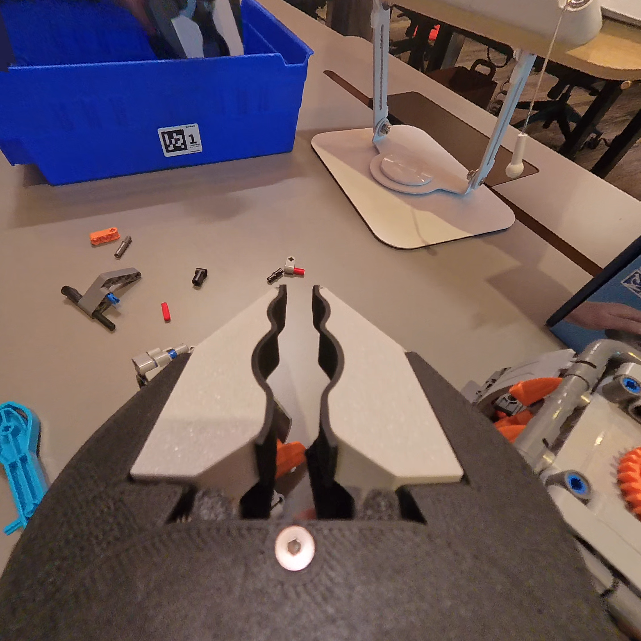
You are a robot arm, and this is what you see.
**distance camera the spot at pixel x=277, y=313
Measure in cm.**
approximately 12.0cm

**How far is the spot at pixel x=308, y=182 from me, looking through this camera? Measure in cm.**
approximately 37.4cm

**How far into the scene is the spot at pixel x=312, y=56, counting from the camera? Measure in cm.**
approximately 61.1cm

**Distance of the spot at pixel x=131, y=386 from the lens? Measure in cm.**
approximately 21.2cm

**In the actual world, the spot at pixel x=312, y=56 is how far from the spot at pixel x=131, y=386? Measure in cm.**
approximately 67.4cm

